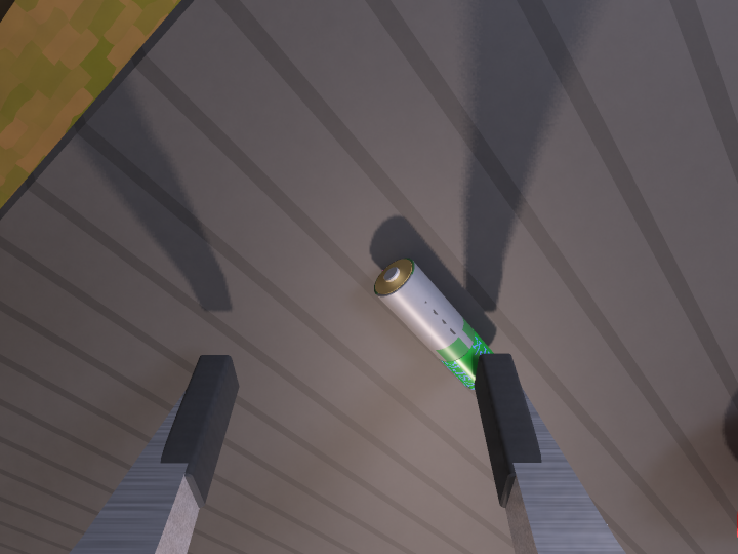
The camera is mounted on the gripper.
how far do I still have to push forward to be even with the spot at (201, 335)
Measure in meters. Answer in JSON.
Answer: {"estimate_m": 0.017}
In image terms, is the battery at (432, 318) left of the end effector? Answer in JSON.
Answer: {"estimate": false}
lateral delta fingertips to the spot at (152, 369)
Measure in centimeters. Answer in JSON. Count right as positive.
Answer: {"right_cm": -7.4}
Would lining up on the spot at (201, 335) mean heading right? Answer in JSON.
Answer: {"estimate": false}
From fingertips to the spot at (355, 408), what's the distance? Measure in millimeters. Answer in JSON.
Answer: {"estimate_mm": 44}
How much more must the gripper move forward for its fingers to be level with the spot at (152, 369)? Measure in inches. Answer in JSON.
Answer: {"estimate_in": 0.7}
